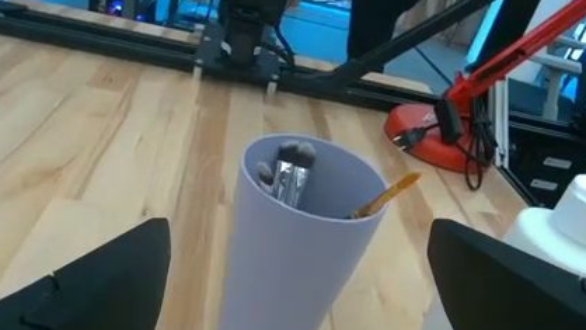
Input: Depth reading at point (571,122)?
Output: It's roughly 79.9 cm from the lens.
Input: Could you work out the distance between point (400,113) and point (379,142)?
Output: Just about 6.1 cm.
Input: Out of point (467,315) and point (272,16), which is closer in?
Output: I'd say point (467,315).
